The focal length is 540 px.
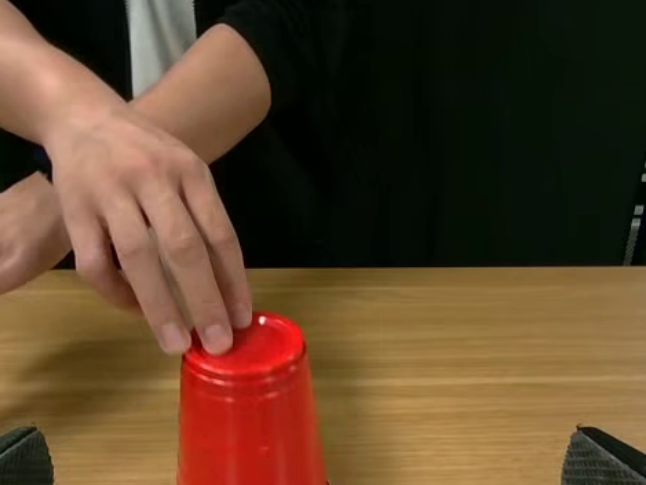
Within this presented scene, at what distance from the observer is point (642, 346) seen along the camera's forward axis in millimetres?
489

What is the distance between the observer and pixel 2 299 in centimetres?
56.2

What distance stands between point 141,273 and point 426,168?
666 mm

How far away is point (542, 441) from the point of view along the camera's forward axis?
369 mm

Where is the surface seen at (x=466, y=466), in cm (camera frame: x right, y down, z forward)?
(9.3, 14.6, 34.5)

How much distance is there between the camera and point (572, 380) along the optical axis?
0.436m

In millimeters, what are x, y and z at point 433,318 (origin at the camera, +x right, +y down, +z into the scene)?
(109, 76, 533)

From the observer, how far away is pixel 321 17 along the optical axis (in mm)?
480

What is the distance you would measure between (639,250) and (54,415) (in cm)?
109.1

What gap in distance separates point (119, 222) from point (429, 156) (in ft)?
2.173

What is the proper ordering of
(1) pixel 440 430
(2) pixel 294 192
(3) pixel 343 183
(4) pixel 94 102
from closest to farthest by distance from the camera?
(4) pixel 94 102
(1) pixel 440 430
(2) pixel 294 192
(3) pixel 343 183

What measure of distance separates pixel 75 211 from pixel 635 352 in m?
0.470

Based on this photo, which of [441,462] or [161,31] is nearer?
[441,462]

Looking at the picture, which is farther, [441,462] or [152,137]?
[441,462]

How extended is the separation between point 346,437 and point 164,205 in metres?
0.210

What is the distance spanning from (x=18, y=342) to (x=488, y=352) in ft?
1.408

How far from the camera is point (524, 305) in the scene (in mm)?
562

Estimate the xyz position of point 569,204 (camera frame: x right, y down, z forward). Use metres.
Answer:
(0.424, -0.065, 0.936)

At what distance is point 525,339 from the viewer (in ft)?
1.632

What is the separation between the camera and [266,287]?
59.9 centimetres

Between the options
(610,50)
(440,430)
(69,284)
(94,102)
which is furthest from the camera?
(610,50)

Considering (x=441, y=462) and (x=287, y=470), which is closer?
(x=287, y=470)

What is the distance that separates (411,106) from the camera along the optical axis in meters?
0.818
